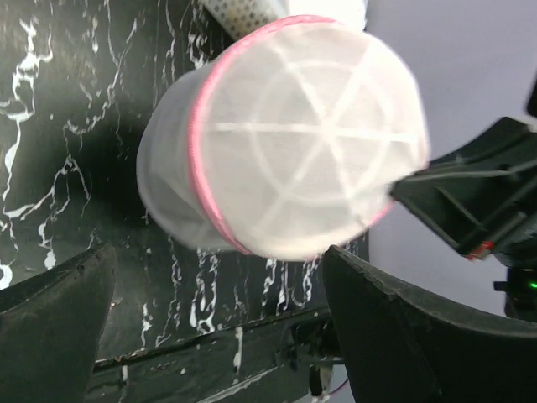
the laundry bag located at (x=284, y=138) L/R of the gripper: right
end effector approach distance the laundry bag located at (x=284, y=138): 8.0cm
